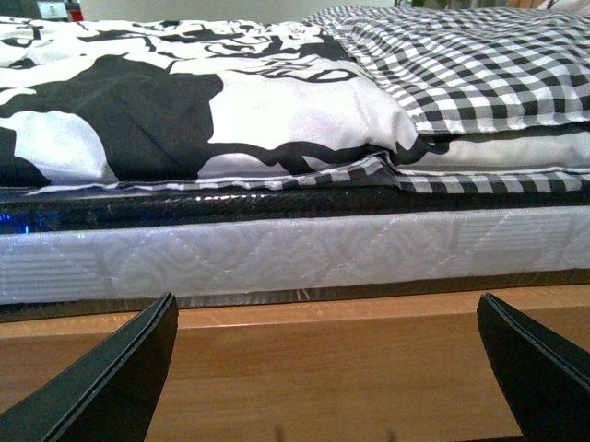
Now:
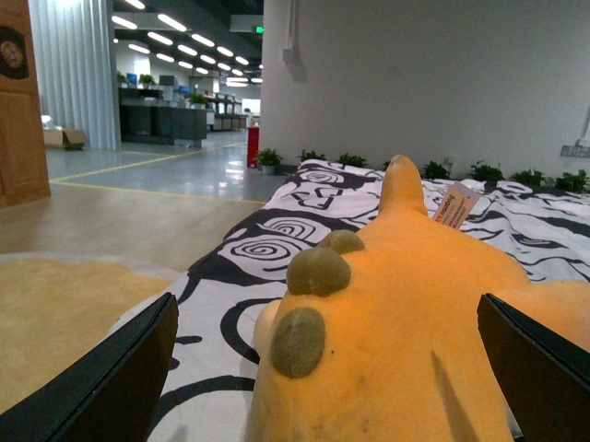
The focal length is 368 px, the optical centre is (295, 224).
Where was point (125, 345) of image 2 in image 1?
on the gripper
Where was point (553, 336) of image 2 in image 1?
on the gripper
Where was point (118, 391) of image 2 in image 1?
on the gripper
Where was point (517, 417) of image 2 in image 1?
on the gripper
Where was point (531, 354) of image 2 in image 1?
on the gripper
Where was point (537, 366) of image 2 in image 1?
on the gripper
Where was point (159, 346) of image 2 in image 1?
on the gripper
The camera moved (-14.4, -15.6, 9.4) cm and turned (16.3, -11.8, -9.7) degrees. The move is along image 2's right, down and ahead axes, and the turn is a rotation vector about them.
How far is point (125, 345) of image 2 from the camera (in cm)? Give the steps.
In image 1: it moves with the camera, so can't triangulate
Depth by eye ≈ 7.9 cm
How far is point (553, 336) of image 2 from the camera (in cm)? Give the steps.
In image 1: it moves with the camera, so can't triangulate
Depth by eye ≈ 8.3 cm
